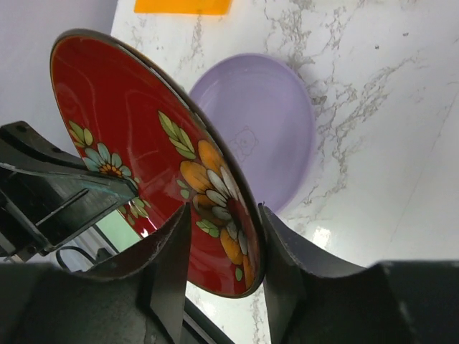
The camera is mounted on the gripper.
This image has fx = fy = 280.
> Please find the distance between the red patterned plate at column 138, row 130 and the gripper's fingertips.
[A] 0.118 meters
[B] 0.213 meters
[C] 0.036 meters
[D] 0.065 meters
D
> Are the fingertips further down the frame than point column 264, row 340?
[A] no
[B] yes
A
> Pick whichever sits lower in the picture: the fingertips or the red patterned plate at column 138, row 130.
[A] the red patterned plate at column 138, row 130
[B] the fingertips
B
